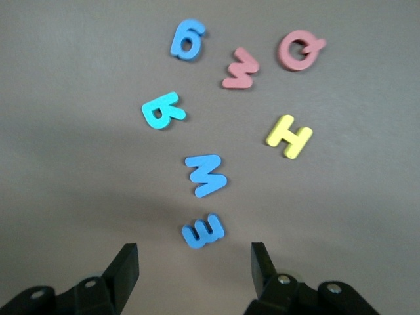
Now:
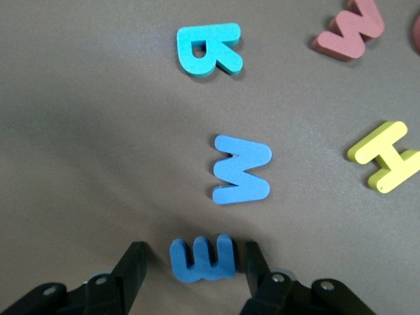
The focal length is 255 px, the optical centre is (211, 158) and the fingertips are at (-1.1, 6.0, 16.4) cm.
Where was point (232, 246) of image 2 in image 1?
[217, 218]
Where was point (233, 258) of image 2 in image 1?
[220, 225]
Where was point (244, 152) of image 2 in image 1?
[204, 163]
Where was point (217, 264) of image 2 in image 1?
[212, 232]
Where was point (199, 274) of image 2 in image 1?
[204, 241]
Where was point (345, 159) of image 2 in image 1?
[266, 145]
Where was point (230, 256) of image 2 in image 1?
[218, 224]
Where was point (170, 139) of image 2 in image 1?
[159, 169]
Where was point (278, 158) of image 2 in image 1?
[226, 158]
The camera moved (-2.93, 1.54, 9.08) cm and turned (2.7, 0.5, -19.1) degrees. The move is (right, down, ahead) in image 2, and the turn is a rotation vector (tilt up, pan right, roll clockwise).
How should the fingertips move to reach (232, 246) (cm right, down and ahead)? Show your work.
Match in image 1: (217, 218)
Lens distortion: small
Corrected for the turn = (217, 218) rotated by (-2.7, -0.5, 19.1) degrees = (193, 229)
Disparity in x = 193 − 232 = -39 px
Pixels from centre = 193 − 211 = -18 px
Depth = (focal length × move right − pixels from centre × move ahead) / disparity = (255 × (-2.93) − (-18) × 9.08) / (-39) = (-747.15 − (-163.44)) / (-39) = -583.71 / (-39) = 15.0 cm
Right of the camera = (x − centre x) × depth / focal length = (232 − 211) × 15.0 / 255 = 1.2 cm
Down from the camera = (y − centre y) × depth / focal length = (246 − 158) × 15.0 / 255 = 5.2 cm
From the fingertips = (right, down, depth) − fingertips = (1.2, 5.2, 15.0) − (-1.1, 6.0, 16.4) = (2.3, -0.8, -1.4) cm
Is that point where the fingertips would close? maybe
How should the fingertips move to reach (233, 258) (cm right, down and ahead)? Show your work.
Match in image 1: (220, 225)
Lens distortion: small
Corrected for the turn = (220, 225) rotated by (-2.7, -0.5, 19.1) degrees = (193, 237)
Disparity in x = 193 − 233 = -40 px
Pixels from centre = 193 − 211 = -18 px
Depth = (focal length × move right − pixels from centre × move ahead) / disparity = (255 × (-2.93) − (-18) × 9.08) / (-40) = (-747.15 − (-163.44)) / (-40) = -583.71 / (-40) = 14.6 cm
Right of the camera = (x − centre x) × depth / focal length = (233 − 211) × 14.6 / 255 = 1.3 cm
Down from the camera = (y − centre y) × depth / focal length = (258 − 158) × 14.6 / 255 = 5.7 cm
From the fingertips = (right, down, depth) − fingertips = (1.3, 5.7, 14.6) − (-1.1, 6.0, 16.4) = (2.4, -0.3, -1.8) cm
Is that point where the fingertips would close? maybe
